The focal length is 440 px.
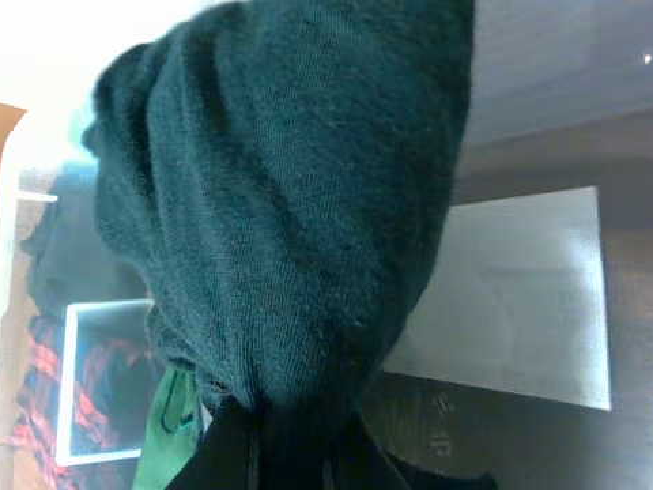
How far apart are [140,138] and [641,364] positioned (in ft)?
0.509

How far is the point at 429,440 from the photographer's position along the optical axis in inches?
7.26

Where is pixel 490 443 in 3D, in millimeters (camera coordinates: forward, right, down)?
(167, 60, 73)

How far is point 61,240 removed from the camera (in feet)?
0.766

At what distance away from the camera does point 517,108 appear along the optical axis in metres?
0.173

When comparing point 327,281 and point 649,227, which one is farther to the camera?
point 649,227

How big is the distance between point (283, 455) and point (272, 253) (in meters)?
0.033

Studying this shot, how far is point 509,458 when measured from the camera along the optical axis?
0.531 ft

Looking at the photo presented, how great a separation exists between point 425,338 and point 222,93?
0.137m

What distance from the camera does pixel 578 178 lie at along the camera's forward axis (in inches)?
6.12

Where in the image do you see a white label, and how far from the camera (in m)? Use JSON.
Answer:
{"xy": [501, 300], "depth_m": 0.168}

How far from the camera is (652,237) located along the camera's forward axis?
139 mm

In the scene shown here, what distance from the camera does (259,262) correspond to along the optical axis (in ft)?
0.263

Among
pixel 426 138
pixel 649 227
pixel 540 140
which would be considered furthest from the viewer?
pixel 540 140

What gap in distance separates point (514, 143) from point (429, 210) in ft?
0.340

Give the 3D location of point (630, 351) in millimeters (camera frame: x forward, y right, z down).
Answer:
(140, 91, 32)

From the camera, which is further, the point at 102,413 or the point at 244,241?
the point at 102,413

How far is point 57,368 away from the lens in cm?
22.6
